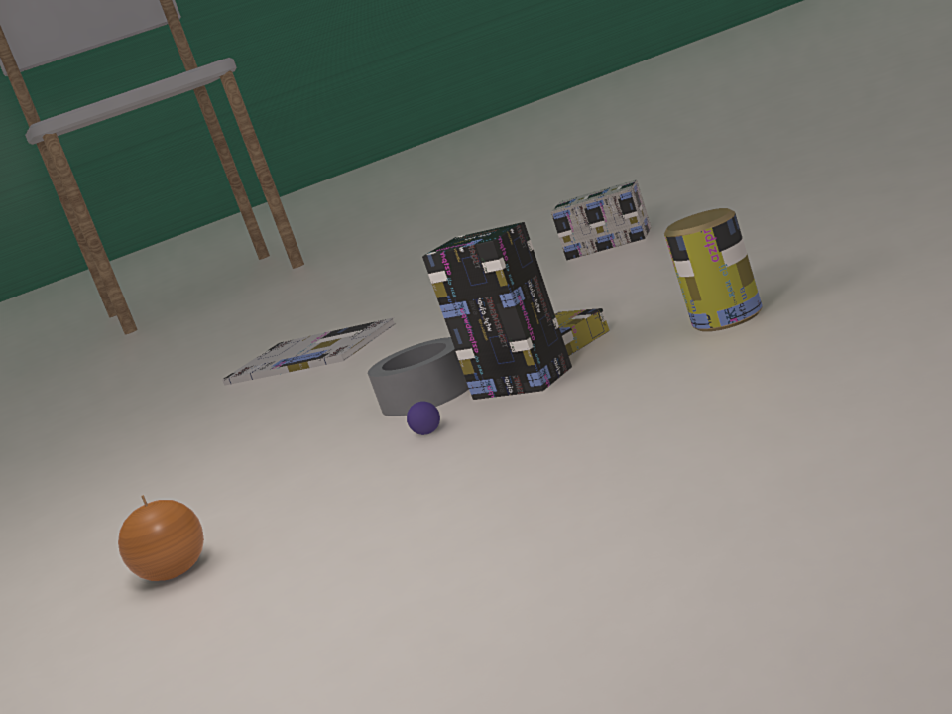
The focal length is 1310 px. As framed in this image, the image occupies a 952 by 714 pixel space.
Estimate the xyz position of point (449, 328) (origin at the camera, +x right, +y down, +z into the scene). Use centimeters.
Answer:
(-2.7, -2.9, 136.3)

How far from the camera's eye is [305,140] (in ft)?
15.64

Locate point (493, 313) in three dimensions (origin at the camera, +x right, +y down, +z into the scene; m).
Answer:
(0.018, -0.044, 1.325)

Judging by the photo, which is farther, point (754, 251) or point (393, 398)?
point (754, 251)

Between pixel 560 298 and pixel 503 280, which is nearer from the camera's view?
pixel 503 280

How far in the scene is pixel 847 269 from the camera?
138.4cm

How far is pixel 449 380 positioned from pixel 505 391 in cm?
8.1

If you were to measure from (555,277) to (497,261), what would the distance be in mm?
548

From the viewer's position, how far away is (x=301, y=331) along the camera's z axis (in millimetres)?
2086

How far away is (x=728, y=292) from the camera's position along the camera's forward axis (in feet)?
4.29

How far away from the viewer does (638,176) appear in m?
2.46

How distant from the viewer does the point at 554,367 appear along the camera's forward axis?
1.35 metres

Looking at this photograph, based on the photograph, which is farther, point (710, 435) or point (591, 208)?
point (591, 208)

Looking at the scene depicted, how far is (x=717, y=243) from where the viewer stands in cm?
129.7

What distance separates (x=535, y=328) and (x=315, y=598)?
430 mm

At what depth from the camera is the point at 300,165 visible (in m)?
4.77

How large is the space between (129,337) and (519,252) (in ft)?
5.03

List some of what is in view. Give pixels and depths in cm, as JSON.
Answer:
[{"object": "book", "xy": [309, 351], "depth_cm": 186.5}, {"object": "box", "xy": [601, 220], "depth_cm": 188.9}]
